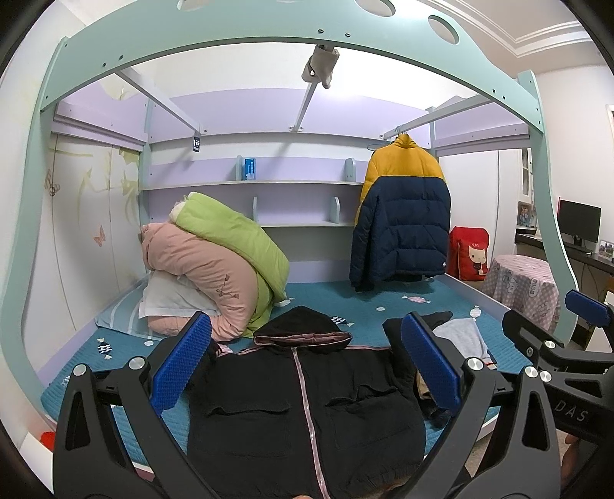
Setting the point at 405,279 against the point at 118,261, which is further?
the point at 405,279

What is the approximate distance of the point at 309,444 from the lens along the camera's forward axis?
0.414m

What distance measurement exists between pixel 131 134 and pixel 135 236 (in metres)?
0.630

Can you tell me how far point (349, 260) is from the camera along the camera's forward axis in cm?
155.7

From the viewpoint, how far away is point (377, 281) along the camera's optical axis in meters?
1.219

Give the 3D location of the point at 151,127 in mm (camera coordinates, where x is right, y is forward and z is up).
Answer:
(-1031, 1158, 798)

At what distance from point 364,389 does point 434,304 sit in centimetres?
83.4

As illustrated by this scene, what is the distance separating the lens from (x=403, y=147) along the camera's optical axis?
1.143 meters

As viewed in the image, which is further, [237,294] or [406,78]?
[406,78]

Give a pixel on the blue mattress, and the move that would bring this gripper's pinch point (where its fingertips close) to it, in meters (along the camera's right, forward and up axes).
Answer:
[122, 357], offset (-0.726, 0.510, -0.394)

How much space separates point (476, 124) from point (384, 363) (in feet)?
4.113

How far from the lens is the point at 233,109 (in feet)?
4.041

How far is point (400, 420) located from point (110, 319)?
120.4 centimetres

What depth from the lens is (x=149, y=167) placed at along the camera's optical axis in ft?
4.074

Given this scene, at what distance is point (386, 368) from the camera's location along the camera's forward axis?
0.666 metres

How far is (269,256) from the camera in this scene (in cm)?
107.6

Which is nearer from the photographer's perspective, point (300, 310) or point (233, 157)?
point (300, 310)

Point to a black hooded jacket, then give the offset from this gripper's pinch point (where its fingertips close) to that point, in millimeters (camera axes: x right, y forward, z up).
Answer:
(299, 399), offset (-22, 432, -389)

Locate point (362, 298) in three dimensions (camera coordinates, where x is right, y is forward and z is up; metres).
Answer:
(0.317, 1.316, -0.290)

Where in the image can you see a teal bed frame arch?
[268,30]
